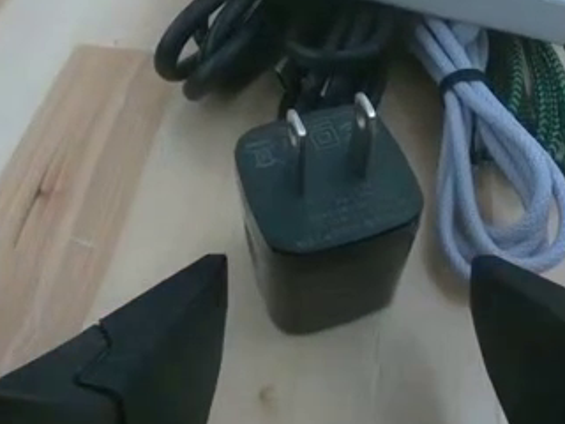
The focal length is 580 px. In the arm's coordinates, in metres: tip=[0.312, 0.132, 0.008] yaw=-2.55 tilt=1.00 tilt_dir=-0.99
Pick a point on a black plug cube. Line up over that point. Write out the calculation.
Black plug cube: pixel (332, 198)
Where the gripper would land: (353, 272)
Offset right in the image ~ -0.005 m
Offset up in the image ~ 0.009 m
Image right, in the arm's axes = (cos(yaw), sin(yaw)) = (cos(-2.55), sin(-2.55)) = (-0.830, -0.558)
Image up, in the arm's axes = (-sin(yaw), cos(yaw)) = (0.558, -0.830)
Move = offset right * image right + offset up * image up = -0.005 * (-0.830, -0.558) + 0.009 * (0.558, -0.830) = (0.009, -0.005) m
New position = tip + move = (0.312, 0.132) + (0.009, -0.005) = (0.321, 0.127) m
Distance to move = sqrt(0.009**2 + (-0.005)**2) = 0.010 m
Lined up before the move (within 0.02 m)? 0.010 < 0.02, so yes
